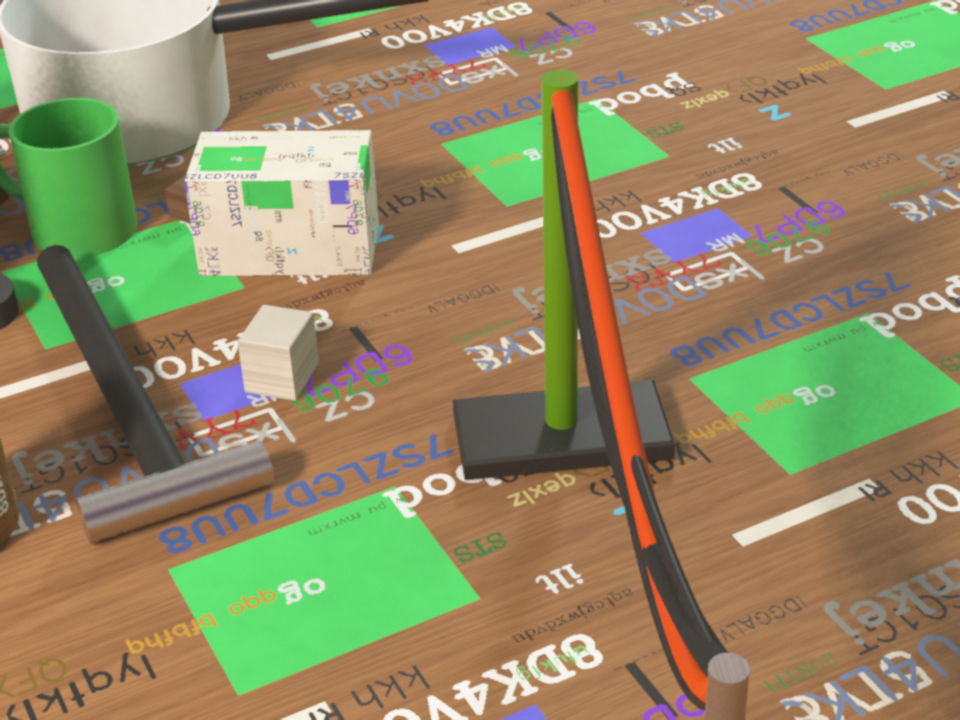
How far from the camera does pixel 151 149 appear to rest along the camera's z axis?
1318mm

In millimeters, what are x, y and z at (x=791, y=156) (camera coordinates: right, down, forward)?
(235, -154, 1295)

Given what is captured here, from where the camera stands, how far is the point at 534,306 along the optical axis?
3.768 ft

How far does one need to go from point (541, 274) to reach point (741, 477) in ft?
0.801

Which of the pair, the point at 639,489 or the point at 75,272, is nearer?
the point at 639,489

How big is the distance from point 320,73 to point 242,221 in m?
0.305

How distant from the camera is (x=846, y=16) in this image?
148.2 centimetres

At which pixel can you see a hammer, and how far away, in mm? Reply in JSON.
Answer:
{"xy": [141, 425], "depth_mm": 1019}

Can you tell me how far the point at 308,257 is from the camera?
1.178 metres

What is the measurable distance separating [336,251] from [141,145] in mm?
232

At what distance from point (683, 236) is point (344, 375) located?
10.87 inches

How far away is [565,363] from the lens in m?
0.990

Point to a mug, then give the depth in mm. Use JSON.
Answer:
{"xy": [74, 179], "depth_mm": 1178}

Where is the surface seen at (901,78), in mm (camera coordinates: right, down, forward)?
(342, -228, 1388)

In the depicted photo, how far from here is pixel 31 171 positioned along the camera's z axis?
117.8 cm

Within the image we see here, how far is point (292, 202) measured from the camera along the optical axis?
1.151 metres

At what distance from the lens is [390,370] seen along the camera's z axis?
3.598ft

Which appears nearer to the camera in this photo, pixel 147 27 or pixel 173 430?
pixel 173 430

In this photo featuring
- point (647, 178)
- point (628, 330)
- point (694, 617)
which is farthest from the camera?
point (647, 178)
